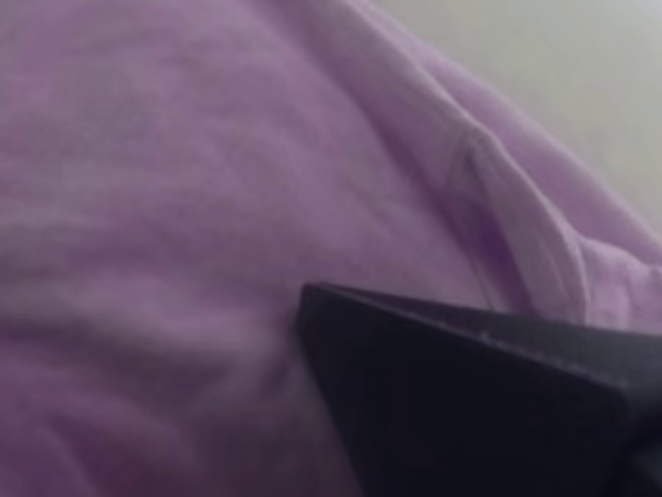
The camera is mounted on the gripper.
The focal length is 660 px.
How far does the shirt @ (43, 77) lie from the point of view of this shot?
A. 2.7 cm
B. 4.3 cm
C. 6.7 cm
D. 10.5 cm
D
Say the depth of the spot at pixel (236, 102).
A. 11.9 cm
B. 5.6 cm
A
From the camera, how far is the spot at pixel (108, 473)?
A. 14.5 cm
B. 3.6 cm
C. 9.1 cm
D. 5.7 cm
C
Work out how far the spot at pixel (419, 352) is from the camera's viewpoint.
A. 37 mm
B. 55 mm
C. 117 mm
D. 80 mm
D
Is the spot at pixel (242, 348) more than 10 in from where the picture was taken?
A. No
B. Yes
A
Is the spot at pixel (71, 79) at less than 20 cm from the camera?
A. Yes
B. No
A
